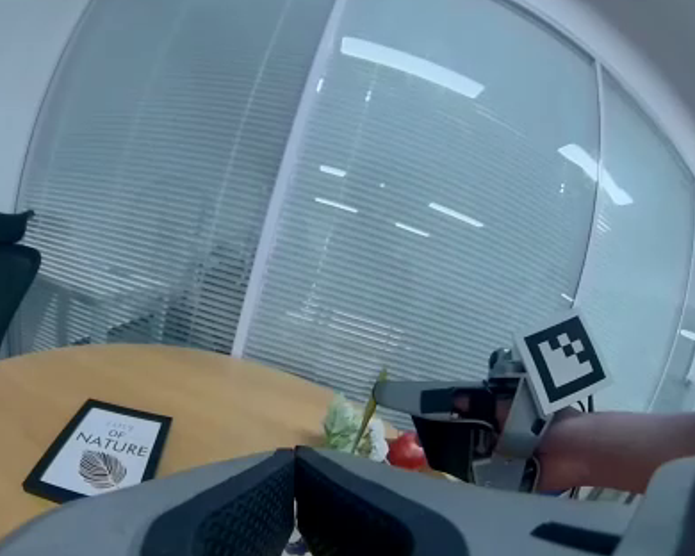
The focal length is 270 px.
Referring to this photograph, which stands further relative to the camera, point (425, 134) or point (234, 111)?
point (425, 134)

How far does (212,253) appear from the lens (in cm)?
72.5

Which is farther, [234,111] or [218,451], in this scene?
[234,111]

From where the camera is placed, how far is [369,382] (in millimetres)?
811

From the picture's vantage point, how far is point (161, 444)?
277mm

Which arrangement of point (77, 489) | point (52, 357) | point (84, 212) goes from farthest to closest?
point (84, 212)
point (52, 357)
point (77, 489)

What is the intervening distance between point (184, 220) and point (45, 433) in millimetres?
659

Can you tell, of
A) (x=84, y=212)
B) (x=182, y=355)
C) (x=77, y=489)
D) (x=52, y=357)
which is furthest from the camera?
(x=84, y=212)

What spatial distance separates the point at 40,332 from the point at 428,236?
1.47 m

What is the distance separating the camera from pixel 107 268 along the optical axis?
66.1cm

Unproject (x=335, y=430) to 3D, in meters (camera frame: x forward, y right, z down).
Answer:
(0.399, -0.010, 0.247)

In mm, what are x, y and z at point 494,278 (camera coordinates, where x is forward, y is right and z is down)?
(859, 473, -5)

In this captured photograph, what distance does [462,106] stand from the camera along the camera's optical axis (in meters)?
0.82

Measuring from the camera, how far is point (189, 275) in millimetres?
715

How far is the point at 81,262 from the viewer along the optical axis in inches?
25.16

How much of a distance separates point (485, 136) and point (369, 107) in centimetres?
38.4

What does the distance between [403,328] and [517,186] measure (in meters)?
0.61

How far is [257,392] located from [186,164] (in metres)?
0.69

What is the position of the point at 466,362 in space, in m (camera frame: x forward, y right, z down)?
(0.860, 0.398, 0.267)

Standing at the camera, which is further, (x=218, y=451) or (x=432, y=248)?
(x=432, y=248)

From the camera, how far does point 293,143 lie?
0.72 metres

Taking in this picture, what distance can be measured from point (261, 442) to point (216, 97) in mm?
942

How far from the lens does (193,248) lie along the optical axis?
28.07 inches
